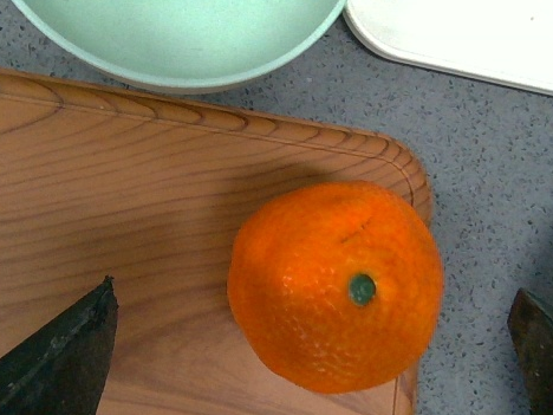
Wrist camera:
distance from camera to the orange at pixel <336, 285>? -> ~13.5 centimetres
Kindly provide the distance between the spot at pixel <0, 52> and the orange at pixel <336, 285>. -> ~17.1 centimetres
Can you estimate how far the spot at pixel <260, 166> is from the spot at pixel <384, 245>? -> ~8.1 centimetres
which of the spot at pixel <351, 51> and the spot at pixel <64, 291> does the camera see from farther away -> the spot at pixel <351, 51>
From this vantage point, how far off is the spot at pixel <209, 347>? -> ~19.2 centimetres
What is the depth value of the spot at pixel <260, 166>? -> ~20.5 centimetres
From the camera, how far is the spot at pixel <0, 52>? -> ~19.6 centimetres
Please tell me the depth of the spot at pixel <475, 313> as seen from the camera. -> ~23.1 centimetres
